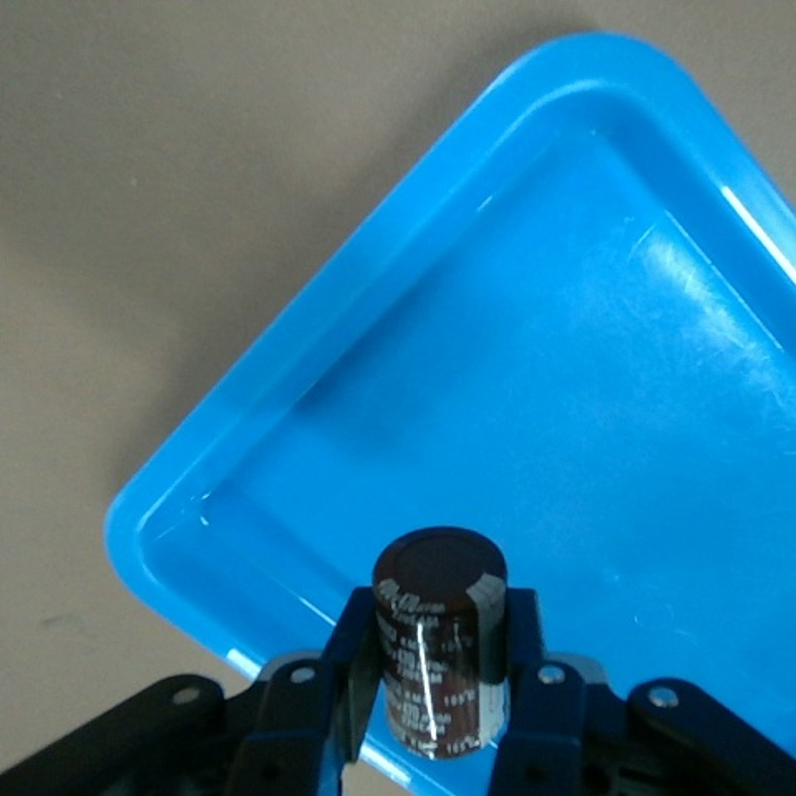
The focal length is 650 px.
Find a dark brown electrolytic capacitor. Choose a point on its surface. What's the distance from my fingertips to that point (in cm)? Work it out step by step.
Where the fingertips would meet: pixel (442, 648), depth ≈ 16.4 cm
Dark brown electrolytic capacitor: pixel (436, 639), depth ≈ 13.2 cm
Ahead = object depth - fingertip depth = 13.2 - 16.4 = -3.2 cm
Right of the fingertips ≈ 0.1 cm
Down from the fingertips ≈ -1.4 cm
Distance = √(ahead² + right² + down²) = √((-3.2)² + 0.1² + (-1.4)²) = 3.5 cm
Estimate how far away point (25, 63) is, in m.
0.203
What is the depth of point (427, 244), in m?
0.201
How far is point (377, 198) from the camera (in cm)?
21.4
